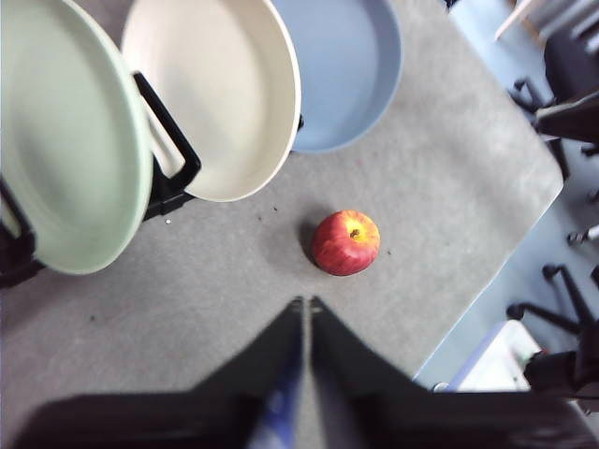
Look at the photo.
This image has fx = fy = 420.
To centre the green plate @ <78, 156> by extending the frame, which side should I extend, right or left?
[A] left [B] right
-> A
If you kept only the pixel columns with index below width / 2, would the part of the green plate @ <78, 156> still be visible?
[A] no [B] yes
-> B
